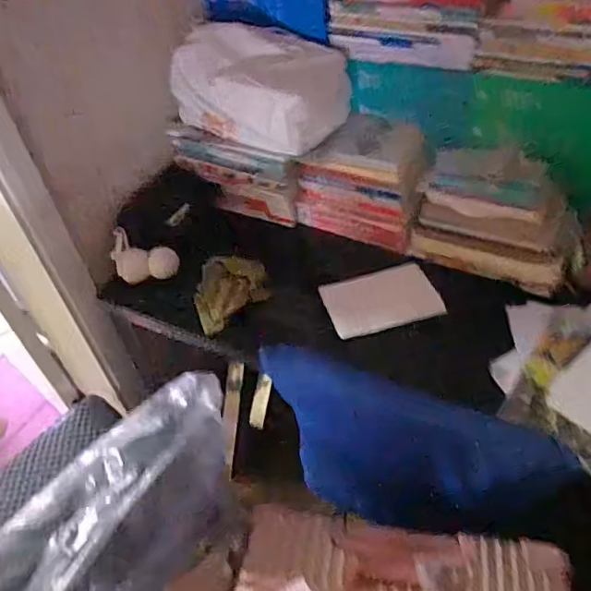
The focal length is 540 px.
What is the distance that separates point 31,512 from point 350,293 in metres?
0.670

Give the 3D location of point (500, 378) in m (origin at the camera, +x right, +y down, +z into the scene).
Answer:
(0.350, 0.141, 0.921)

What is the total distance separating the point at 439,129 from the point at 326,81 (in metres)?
0.253

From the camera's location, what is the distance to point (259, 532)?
790 millimetres

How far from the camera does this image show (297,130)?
3.403 feet

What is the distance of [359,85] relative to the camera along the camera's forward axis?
1125mm

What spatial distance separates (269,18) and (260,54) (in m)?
0.084

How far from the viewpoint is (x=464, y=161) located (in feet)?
3.627

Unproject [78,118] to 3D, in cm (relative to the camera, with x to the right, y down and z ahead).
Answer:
(-44.6, -36.4, 111.4)

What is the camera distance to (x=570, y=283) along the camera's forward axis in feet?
3.371

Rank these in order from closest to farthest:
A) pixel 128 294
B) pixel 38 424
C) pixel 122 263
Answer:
pixel 122 263, pixel 128 294, pixel 38 424

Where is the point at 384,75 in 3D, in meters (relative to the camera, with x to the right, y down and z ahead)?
(0.182, -0.449, 1.103)

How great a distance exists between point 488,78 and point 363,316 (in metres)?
0.508

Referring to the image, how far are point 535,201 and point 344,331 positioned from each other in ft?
1.440

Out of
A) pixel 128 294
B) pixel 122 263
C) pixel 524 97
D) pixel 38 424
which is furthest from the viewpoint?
pixel 38 424

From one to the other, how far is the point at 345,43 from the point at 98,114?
53.9 centimetres

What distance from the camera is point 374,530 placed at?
79.0 cm

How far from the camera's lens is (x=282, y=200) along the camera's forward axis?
1233 millimetres

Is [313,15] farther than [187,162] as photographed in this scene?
No

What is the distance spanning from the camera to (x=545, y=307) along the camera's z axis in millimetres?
1013

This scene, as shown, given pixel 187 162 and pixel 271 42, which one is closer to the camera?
pixel 271 42

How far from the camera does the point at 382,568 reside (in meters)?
0.750

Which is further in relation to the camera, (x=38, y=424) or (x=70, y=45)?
(x=38, y=424)
